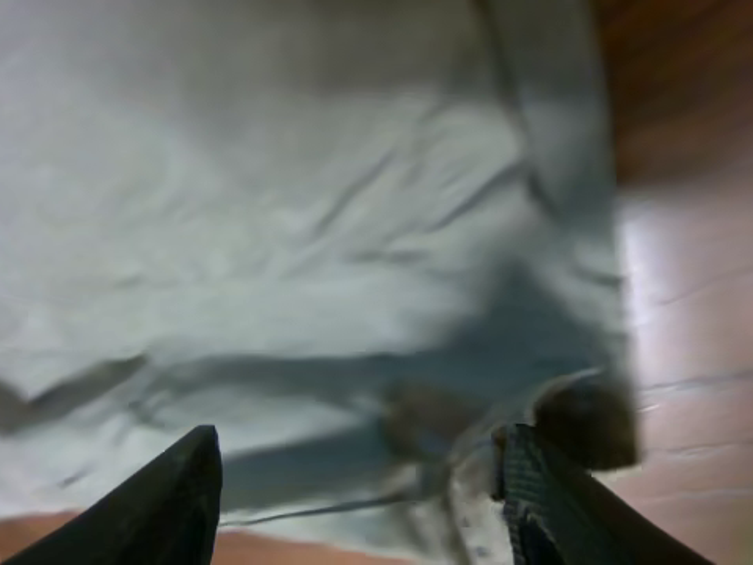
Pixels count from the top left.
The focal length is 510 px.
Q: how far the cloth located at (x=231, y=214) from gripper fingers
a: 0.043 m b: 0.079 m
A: b: 0.079 m
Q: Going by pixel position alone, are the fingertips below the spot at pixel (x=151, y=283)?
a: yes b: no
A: a: yes
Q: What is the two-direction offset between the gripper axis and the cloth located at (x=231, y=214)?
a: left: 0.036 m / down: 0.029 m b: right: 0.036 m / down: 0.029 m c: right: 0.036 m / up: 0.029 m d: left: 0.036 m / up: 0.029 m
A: d: left: 0.036 m / up: 0.029 m
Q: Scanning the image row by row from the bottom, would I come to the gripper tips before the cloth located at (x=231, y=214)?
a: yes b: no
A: a: yes
